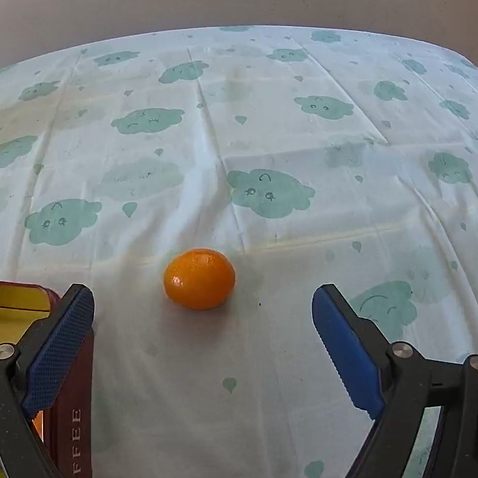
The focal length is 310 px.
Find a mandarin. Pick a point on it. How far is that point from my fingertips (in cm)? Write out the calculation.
Where the fingertips would meet: pixel (202, 284), depth ≈ 13.1 cm
Mandarin: pixel (199, 279), depth ≈ 15.8 cm
Forward = object depth − fingertip depth = 15.8 − 13.1 = 2.7 cm
Right of the fingertips ≈ -0.2 cm
Down from the fingertips ≈ 0.5 cm
Straight-line distance = √(forward² + right² + down²) = √(2.7² + (-0.2)² + 0.5²) = 2.8 cm
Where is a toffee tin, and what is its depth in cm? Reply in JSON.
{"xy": [72, 427], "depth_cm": 10.8}
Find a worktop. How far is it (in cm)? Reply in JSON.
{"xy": [304, 146], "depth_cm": 25.8}
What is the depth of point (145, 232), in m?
0.21
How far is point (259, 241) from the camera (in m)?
0.20
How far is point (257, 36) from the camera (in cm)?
42.6
